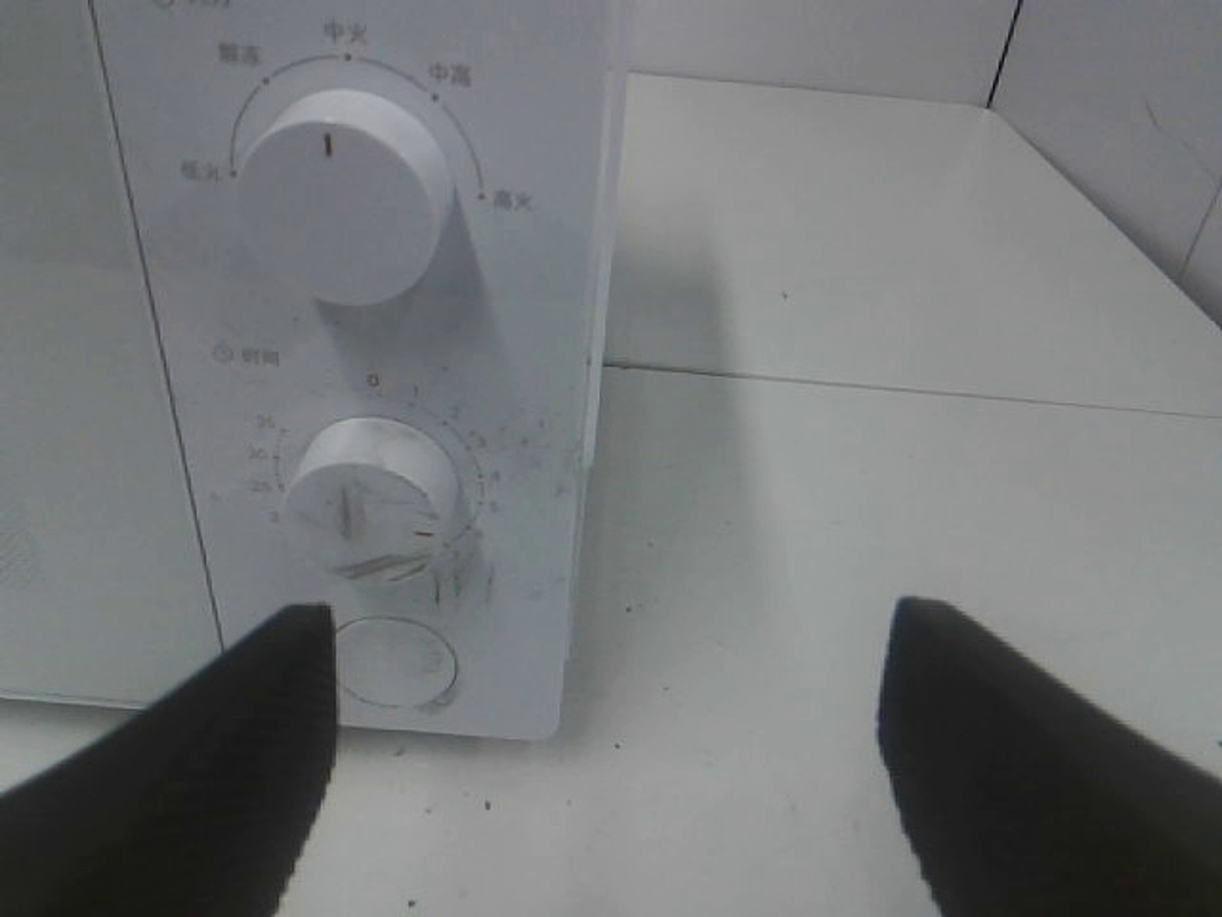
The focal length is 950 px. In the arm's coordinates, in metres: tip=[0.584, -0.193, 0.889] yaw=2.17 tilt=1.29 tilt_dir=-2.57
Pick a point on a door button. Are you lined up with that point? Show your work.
Door button: at (392, 665)
Going straight down, the gripper lands: below the image
Error right in the image ~ -0.045 m
Error up in the image ~ 0.092 m
Image right, in the arm's axes = (cos(yaw), sin(yaw)) = (cos(2.17), sin(2.17)) = (-0.564, 0.826)
Image up, in the arm's axes = (-sin(yaw), cos(yaw)) = (-0.826, -0.564)
Move = error right * image right + error up * image up = -0.045 * (-0.564, 0.826) + 0.092 * (-0.826, -0.564) = (-0.051, -0.089) m
Goal = tip + move = (0.584, -0.193) + (-0.051, -0.089) = (0.533, -0.282) m
Distance to move = sqrt((-0.051)**2 + (-0.089)**2) = 0.103 m
Lined up (within 0.02 m)? 0.103 >= 0.02, so no
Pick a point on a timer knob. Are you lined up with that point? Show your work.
Timer knob: at (367, 497)
Going straight down, the gripper lands: below the image
Error right in the image ~ -0.046 m
Error up in the image ~ 0.081 m
Image right, in the arm's axes = (cos(yaw), sin(yaw)) = (cos(2.17), sin(2.17)) = (-0.564, 0.826)
Image up, in the arm's axes = (-sin(yaw), cos(yaw)) = (-0.826, -0.564)
Move = error right * image right + error up * image up = -0.046 * (-0.564, 0.826) + 0.081 * (-0.826, -0.564) = (-0.041, -0.084) m
Goal = tip + move = (0.584, -0.193) + (-0.041, -0.084) = (0.543, -0.277) m
Distance to move = sqrt((-0.041)**2 + (-0.084)**2) = 0.093 m
Lined up (within 0.02 m)? 0.093 >= 0.02, so no
